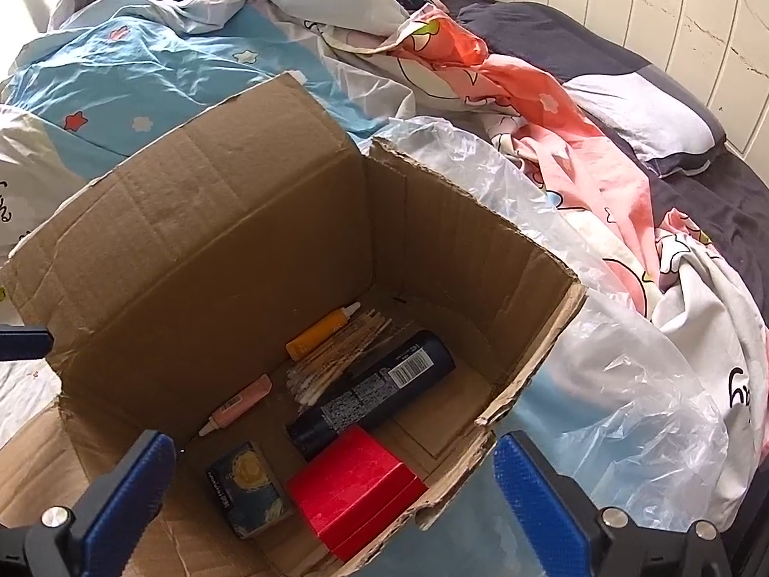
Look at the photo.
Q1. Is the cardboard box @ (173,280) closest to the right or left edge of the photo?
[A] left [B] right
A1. A

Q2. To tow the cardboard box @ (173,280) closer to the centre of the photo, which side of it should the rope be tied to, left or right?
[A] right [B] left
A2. A

